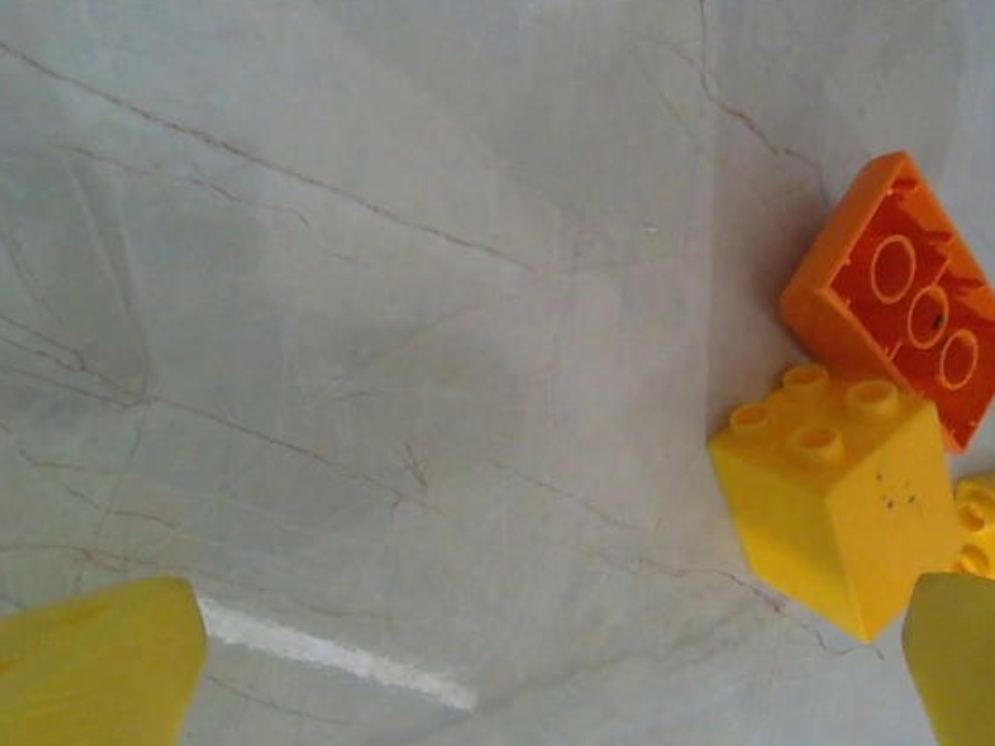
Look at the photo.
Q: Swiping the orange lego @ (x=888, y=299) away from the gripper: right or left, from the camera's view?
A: right
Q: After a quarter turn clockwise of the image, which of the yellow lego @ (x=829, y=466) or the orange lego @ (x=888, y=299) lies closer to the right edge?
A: the orange lego
